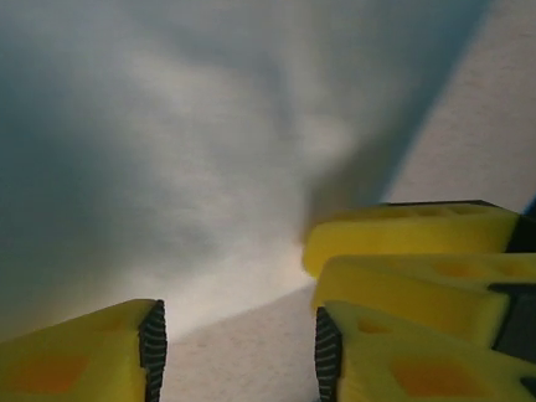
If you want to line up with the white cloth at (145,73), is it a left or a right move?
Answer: left
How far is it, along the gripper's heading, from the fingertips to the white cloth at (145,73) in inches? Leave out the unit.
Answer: 2.1
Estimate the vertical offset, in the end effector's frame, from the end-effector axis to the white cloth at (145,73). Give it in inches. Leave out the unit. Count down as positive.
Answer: -1.3
